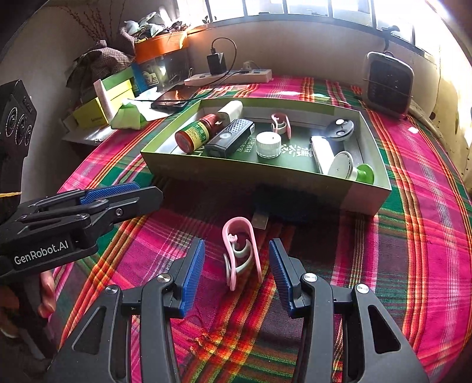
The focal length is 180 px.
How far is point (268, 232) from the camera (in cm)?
13.8
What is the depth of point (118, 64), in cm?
36.6
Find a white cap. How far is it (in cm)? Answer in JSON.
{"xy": [268, 141], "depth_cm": 18.0}
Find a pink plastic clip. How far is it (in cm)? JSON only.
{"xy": [280, 125], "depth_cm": 21.1}
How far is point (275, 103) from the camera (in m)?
0.223
